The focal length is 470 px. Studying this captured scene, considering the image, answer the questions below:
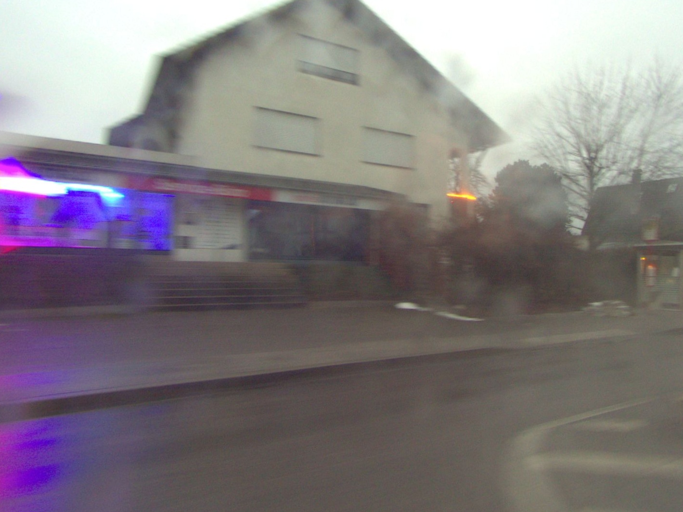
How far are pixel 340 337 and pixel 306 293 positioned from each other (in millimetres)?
5093

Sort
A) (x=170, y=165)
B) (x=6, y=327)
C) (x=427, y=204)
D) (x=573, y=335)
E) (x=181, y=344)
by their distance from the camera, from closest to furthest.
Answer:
(x=181, y=344) < (x=6, y=327) < (x=573, y=335) < (x=170, y=165) < (x=427, y=204)

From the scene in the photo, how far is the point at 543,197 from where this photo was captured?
2431 centimetres

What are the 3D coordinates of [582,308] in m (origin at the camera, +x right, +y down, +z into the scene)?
(8.32, 1.75, 16.14)

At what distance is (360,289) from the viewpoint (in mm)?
15222

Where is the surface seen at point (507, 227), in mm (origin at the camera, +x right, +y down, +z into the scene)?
(5547, -907, 15675)

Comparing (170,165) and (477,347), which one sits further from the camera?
(170,165)

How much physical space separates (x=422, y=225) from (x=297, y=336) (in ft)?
24.0

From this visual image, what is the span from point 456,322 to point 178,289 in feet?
24.5

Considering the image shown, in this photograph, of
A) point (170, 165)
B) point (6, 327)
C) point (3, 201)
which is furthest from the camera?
point (3, 201)

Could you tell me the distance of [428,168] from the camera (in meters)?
19.8

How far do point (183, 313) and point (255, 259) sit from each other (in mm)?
3811

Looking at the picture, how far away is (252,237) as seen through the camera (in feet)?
52.6

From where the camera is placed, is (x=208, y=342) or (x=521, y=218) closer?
(x=208, y=342)

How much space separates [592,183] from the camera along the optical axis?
21126 mm

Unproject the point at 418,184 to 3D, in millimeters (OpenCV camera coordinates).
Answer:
(3179, -2850, 19488)

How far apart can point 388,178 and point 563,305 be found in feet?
26.0

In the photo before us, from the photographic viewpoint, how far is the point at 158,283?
13.0 m

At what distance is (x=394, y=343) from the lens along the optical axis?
8.94 meters

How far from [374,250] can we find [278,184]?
14.1 feet

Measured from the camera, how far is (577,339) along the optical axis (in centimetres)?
1056

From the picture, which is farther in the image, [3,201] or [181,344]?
[3,201]

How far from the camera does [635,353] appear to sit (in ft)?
28.2
